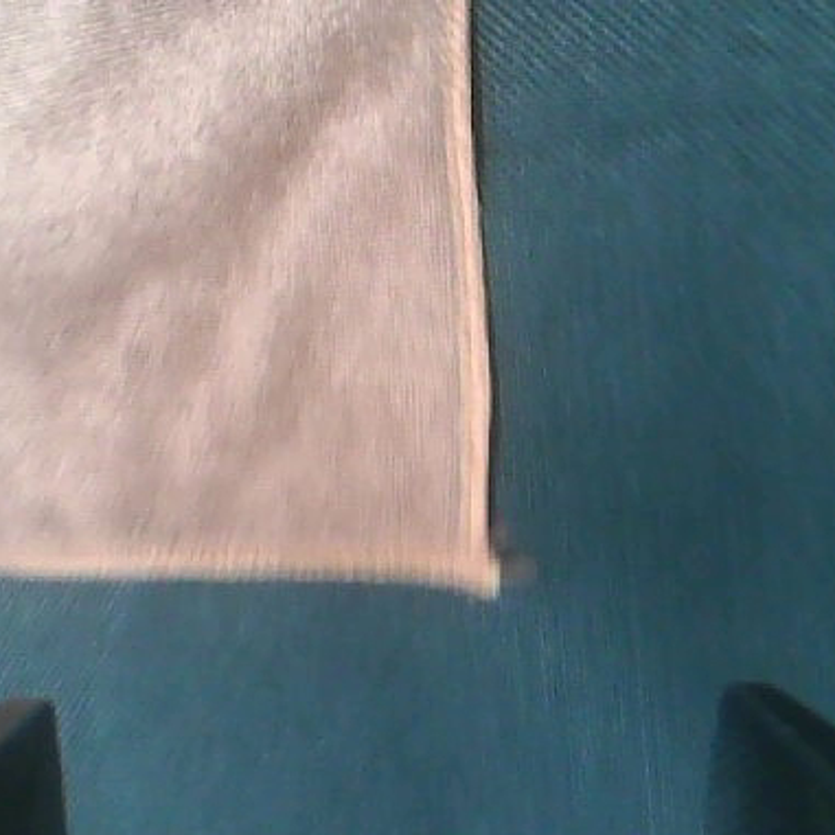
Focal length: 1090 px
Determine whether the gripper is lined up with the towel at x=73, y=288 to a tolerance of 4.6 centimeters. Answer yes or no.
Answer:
no
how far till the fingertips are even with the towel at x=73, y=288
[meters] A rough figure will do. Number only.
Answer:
0.14
